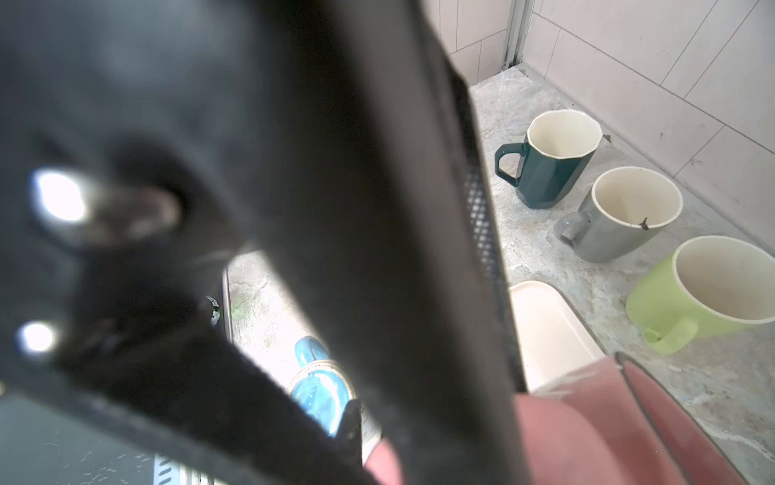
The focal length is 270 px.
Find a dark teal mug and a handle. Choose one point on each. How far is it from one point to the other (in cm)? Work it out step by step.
Dark teal mug: pixel (563, 135), depth ≈ 37.7 cm
Handle: pixel (512, 147), depth ≈ 37.1 cm
Gap across the image ≈ 7.6 cm
Depth gap = 37.7 − 37.1 = 0.6 cm
Straight-line distance = √(gap across the image² + depth gap²) = √(7.6² + 0.6²) = 7.6 cm
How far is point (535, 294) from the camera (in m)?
0.375
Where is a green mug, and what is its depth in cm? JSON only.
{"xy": [671, 298], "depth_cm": 26.6}
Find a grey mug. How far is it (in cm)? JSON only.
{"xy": [633, 201], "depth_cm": 33.4}
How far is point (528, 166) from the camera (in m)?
0.375
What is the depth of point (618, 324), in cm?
34.2
